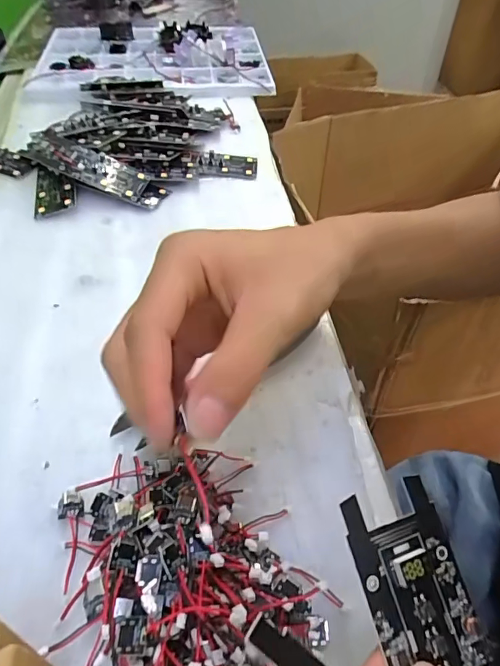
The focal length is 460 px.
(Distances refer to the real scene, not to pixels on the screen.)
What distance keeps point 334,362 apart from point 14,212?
12.72 inches

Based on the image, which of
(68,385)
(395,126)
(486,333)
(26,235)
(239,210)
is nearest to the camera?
(68,385)

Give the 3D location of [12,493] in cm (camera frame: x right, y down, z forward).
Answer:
(-12.7, 8.6, 24.7)

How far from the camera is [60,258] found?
37.4 cm

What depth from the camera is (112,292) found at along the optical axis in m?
0.35

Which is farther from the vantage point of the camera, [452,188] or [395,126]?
[452,188]

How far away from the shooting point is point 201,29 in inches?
26.94

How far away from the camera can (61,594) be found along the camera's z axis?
208 mm

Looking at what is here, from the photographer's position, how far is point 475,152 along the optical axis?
895mm

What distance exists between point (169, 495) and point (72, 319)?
0.17 meters

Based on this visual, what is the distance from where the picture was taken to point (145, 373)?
0.566 feet

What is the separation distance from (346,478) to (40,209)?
0.35 meters

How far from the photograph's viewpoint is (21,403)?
283 mm

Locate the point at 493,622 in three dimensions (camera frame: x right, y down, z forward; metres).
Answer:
(0.179, 0.213, 0.339)

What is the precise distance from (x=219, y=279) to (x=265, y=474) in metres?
0.12

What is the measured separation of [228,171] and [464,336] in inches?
12.68

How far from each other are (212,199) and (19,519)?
0.34 m

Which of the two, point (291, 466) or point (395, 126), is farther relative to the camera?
point (395, 126)

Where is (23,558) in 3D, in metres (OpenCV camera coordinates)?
(-0.110, 0.110, 0.224)

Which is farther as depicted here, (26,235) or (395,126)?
(395,126)

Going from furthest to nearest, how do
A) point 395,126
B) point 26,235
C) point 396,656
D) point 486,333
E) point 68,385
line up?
point 395,126, point 486,333, point 26,235, point 68,385, point 396,656

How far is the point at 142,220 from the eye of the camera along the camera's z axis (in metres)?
0.42

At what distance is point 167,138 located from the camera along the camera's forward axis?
1.606ft
